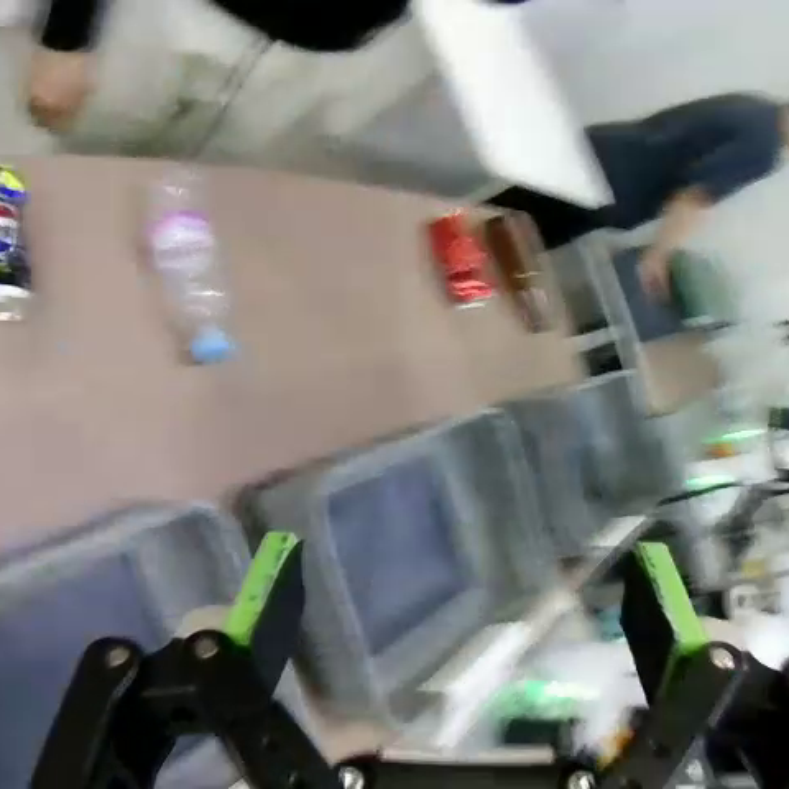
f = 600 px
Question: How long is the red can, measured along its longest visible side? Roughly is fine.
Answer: 13 centimeters

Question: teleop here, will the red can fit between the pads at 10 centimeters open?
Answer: yep

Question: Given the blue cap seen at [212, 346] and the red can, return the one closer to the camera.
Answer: the blue cap

